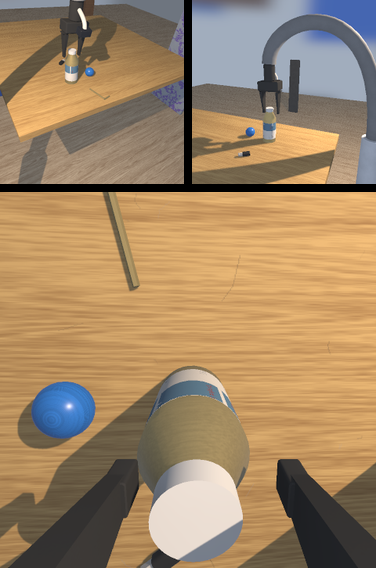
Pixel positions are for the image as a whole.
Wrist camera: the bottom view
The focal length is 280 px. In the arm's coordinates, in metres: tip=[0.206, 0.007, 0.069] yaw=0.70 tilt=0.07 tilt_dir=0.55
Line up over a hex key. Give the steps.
Hex key: at (123, 238)
Spot straight below the gripper: (203, 436)
Gap right in the picture ~ -0.051 m
Gap up in the picture ~ 0.110 m
Picture right, in the arm's axes = (cos(yaw), sin(yaw)) = (cos(0.70), sin(0.70)) = (0.765, 0.644)
Picture up, in the arm's axes = (-sin(yaw), cos(yaw)) = (-0.644, 0.765)
Move = gap right * picture right + gap up * picture up = -0.051 * (0.765, 0.644) + 0.110 * (-0.644, 0.765) = (-0.110, 0.051) m
Target = tip + move = (0.206, 0.007) + (-0.110, 0.051) = (0.096, 0.058) m
Length of the move = sqrt((-0.110)**2 + 0.051**2) = 0.121 m
Lined up to begin with (within 0.02 m)? 0.121 >= 0.02, so no
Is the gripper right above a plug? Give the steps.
Plug: at (160, 561)
Spot straight below the gripper: (203, 436)
Gap right in the picture ~ -0.034 m
Gap up in the picture ~ -0.144 m
Picture right, in the arm's axes = (cos(yaw), sin(yaw)) = (cos(0.70), sin(0.70)) = (0.765, 0.644)
Picture up, in the arm's axes = (-sin(yaw), cos(yaw)) = (-0.644, 0.765)
Move = gap right * picture right + gap up * picture up = -0.034 * (0.765, 0.644) + (-0.144) * (-0.644, 0.765) = (0.067, -0.132) m
Target = tip + move = (0.206, 0.007) + (0.067, -0.132) = (0.273, -0.125) m
Length of the move = sqrt(0.067**2 + (-0.132)**2) = 0.148 m
Lined up (within 0.02 m)? 0.148 >= 0.02, so no
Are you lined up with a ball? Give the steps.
Ball: at (63, 410)
Spot straight below the gripper: (203, 436)
Gap right in the picture ~ -0.089 m
Gap up in the picture ~ 0.000 m
Picture right, in the arm's axes = (cos(yaw), sin(yaw)) = (cos(0.70), sin(0.70)) = (0.765, 0.644)
Picture up, in the arm's axes = (-sin(yaw), cos(yaw)) = (-0.644, 0.765)
Move = gap right * picture right + gap up * picture up = -0.089 * (0.765, 0.644) + 0.000 * (-0.644, 0.765) = (-0.068, -0.057) m
Target = tip + move = (0.206, 0.007) + (-0.068, -0.057) = (0.138, -0.050) m
Length of the move = sqrt((-0.068)**2 + (-0.057)**2) = 0.089 m
Lined up (within 0.02 m)? 0.089 >= 0.02, so no
